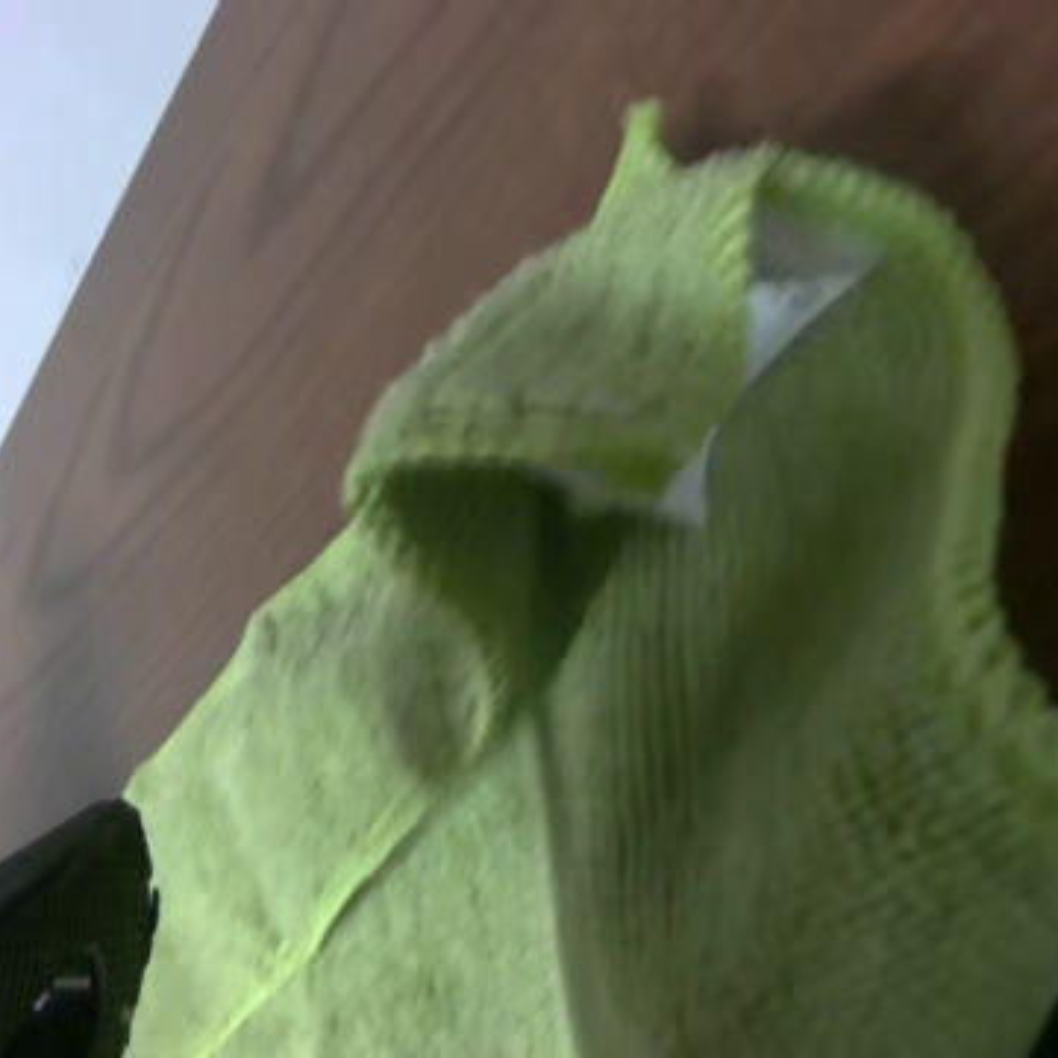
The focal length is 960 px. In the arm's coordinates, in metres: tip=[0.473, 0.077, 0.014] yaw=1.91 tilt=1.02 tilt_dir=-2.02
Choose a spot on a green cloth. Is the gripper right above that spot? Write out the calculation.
Green cloth: at (624, 783)
Where the gripper would land: (623, 860)
Offset right in the picture ≈ 0.000 m
Offset up in the picture ≈ 0.009 m
Picture right, in the arm's axes = (cos(yaw), sin(yaw)) = (cos(1.91), sin(1.91)) = (-0.333, 0.943)
Picture up, in the arm's axes = (-sin(yaw), cos(yaw)) = (-0.943, -0.333)
Move = offset right × picture right + offset up × picture up = 0.000 × (-0.333, 0.943) + 0.009 × (-0.943, -0.333) = (-0.008, -0.003) m
Target = tip + move = (0.473, 0.077) + (-0.008, -0.003) = (0.465, 0.074) m
Length of the move = √((-0.008)² + (-0.003)²) = 0.009 m
Lined up (within 0.02 m)? 0.009 < 0.02, so yes
